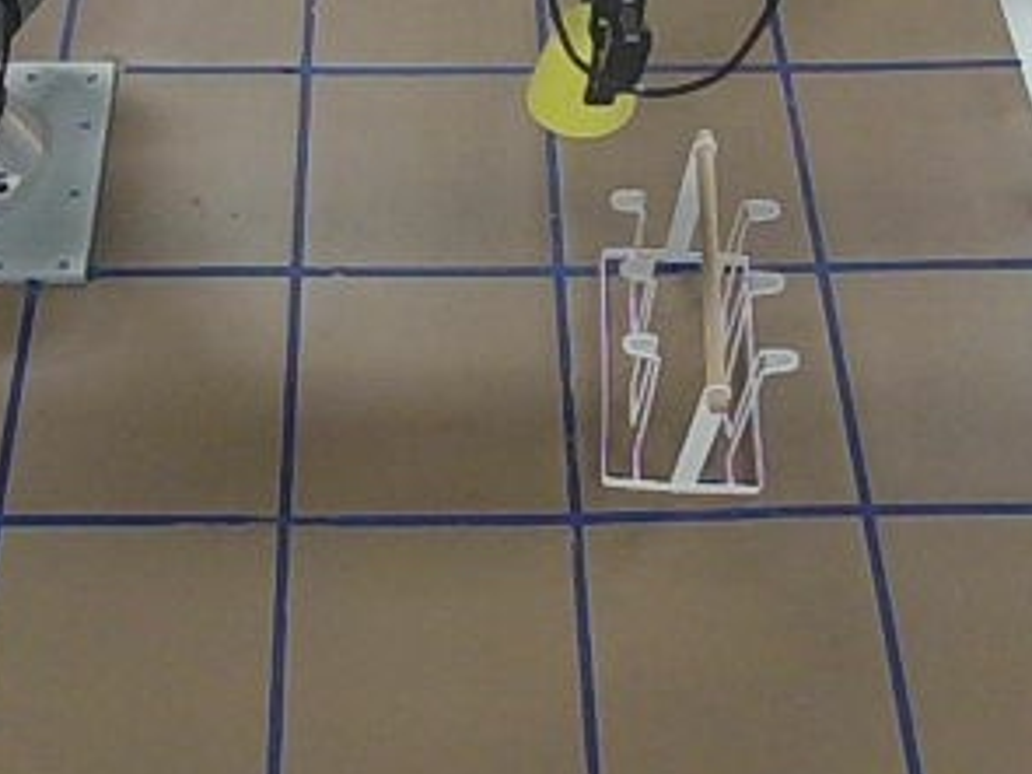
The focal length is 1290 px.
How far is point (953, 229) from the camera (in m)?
1.197
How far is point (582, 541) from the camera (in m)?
1.053
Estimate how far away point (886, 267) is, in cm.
118.0
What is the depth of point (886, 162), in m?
1.231
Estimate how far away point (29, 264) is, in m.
1.174
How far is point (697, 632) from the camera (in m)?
1.014
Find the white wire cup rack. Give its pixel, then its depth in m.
(676, 316), 1.146 m
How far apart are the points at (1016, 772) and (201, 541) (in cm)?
64.8
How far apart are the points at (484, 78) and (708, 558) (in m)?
0.532
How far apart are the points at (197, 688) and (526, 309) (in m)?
0.430
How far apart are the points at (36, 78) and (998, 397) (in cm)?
94.2
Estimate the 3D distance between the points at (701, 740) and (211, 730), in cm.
37.0
